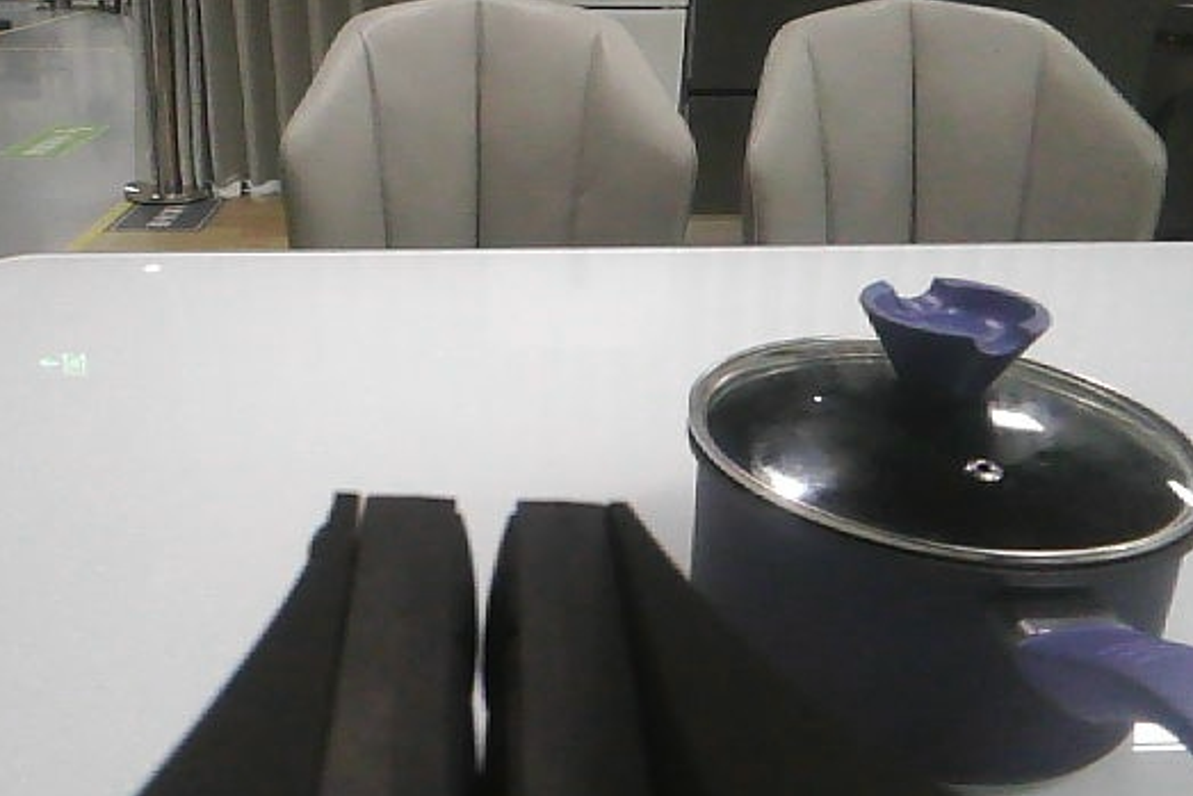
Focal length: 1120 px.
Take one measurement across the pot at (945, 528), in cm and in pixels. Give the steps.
True span ≈ 16.8 cm
Edges: (949, 281), (960, 780)
Apparent span = sqrt((960 - 949)^2 + (780 - 281)^2) = 499 px
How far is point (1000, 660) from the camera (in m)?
0.332
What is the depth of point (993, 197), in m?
1.346
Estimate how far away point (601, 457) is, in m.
0.574
